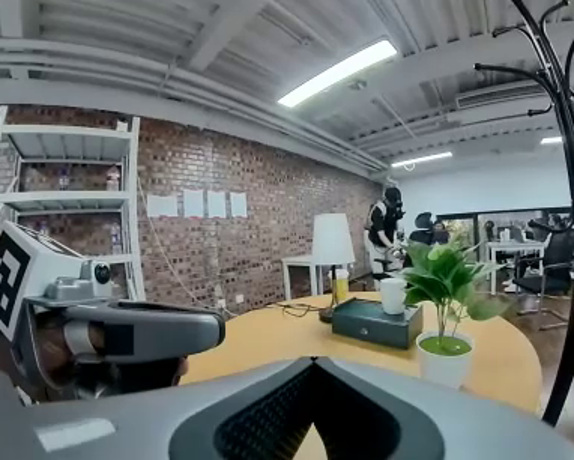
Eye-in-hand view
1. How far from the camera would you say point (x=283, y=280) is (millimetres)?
~3257 mm
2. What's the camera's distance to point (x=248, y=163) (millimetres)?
~3022 mm
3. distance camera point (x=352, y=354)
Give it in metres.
~0.533 m
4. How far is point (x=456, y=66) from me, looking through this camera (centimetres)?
~176.1 cm
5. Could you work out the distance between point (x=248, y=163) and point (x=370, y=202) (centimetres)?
~346.2 cm
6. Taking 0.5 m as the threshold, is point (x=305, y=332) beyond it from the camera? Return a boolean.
true
